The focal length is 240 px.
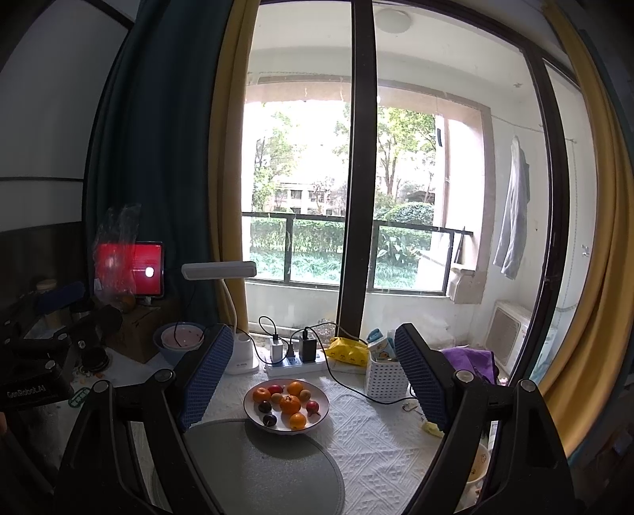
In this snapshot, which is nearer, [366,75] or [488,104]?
[366,75]

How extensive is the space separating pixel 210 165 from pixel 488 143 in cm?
226.8

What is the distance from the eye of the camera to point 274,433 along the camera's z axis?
14.11 inches

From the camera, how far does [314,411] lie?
0.430m

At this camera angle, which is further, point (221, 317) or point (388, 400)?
point (221, 317)

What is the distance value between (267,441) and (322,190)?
68.4cm

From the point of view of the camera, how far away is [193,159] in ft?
1.721

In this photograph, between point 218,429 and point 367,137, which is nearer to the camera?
point 218,429

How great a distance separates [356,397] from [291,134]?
76.4 cm

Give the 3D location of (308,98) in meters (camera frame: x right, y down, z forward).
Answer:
(-0.016, -0.510, 0.657)

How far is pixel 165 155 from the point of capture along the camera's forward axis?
1.935 ft

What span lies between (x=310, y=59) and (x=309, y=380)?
0.979 meters

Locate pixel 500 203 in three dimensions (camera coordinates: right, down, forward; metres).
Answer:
(1.683, -0.492, 1.678)

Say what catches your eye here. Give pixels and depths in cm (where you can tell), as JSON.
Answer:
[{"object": "counter", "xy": [380, 448], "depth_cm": 34.2}, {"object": "round grey mat", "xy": [258, 475]}, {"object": "white basket", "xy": [382, 380], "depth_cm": 47.5}]

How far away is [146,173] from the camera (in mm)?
585

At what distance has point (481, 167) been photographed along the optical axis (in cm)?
163.0

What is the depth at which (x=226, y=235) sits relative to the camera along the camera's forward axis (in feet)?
1.849

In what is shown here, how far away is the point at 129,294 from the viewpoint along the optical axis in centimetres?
54.5
